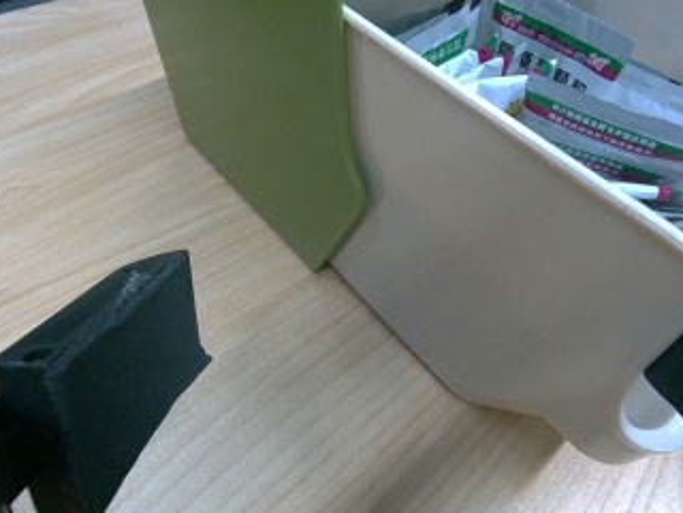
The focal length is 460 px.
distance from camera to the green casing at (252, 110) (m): 0.166
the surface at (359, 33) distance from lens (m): 0.097
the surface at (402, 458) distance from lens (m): 0.155
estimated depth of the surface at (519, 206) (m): 0.079
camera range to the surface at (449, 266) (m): 0.107
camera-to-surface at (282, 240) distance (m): 0.212
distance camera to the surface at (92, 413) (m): 0.065
